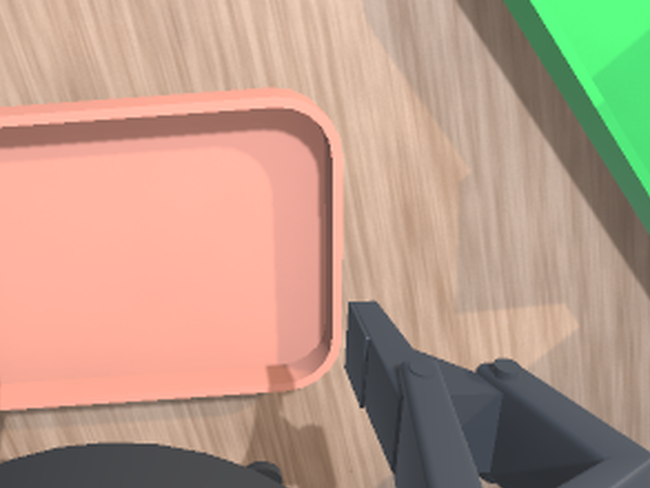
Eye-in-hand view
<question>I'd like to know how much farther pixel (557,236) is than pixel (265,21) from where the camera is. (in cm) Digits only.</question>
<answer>5.1</answer>
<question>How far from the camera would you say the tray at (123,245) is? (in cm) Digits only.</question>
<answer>18.9</answer>
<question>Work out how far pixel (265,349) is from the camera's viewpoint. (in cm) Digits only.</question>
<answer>21.6</answer>
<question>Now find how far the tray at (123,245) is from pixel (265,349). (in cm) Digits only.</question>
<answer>6.2</answer>
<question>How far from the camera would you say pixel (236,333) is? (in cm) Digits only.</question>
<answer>21.2</answer>
